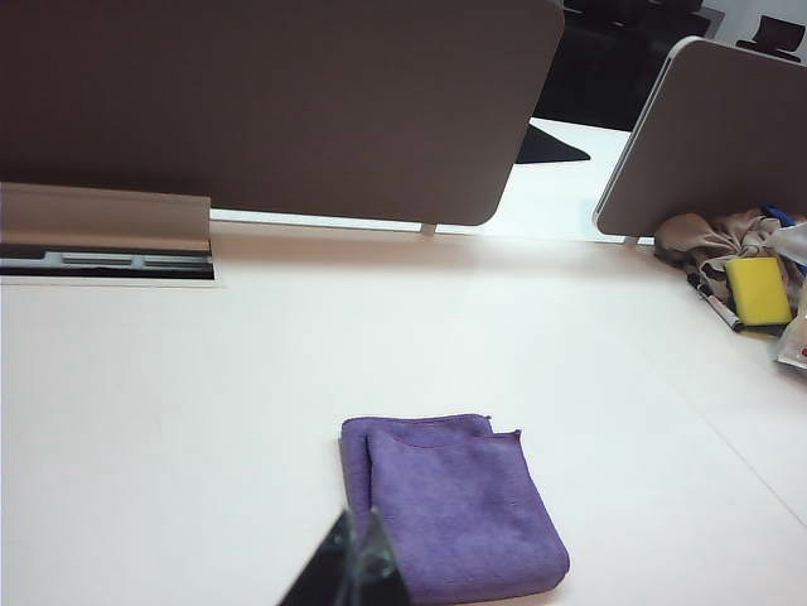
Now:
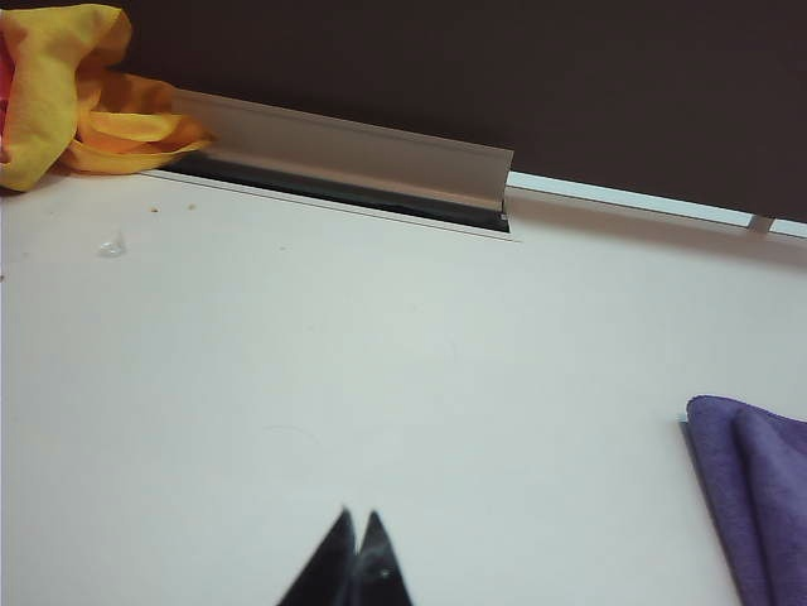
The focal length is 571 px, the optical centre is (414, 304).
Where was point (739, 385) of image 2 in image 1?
[386, 394]
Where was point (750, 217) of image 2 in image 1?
[419, 225]
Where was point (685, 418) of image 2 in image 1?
[339, 436]
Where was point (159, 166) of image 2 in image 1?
out of view
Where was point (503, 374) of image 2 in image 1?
[203, 435]
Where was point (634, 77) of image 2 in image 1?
[304, 130]
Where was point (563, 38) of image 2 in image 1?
[234, 101]
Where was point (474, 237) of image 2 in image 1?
[182, 291]
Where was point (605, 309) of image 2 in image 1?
[294, 346]
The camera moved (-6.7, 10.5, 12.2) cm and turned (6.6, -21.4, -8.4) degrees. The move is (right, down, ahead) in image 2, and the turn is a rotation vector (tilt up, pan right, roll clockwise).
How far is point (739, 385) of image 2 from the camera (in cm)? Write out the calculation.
Same point in image 1: (386, 394)
Lens distortion: small
With the camera's turn undone = (386, 394) rotated by (-6.6, 21.4, 8.4) degrees = (588, 481)
Parallax in x = 588 - 739 = -151 px
Pixels from centre = 588 - 414 = 174 px
Depth = (focal length * move right - pixels from centre * move ahead) / parallax = (571 * (-6.7) - 174 * 12.2) / (-151) = (-3825.7 - 2122.8) / (-151) = -5948.5 / (-151) = 39.4 cm
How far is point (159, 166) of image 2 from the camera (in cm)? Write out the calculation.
Same point in image 1: out of view, so can't triangulate
Depth ~ 55.6 cm
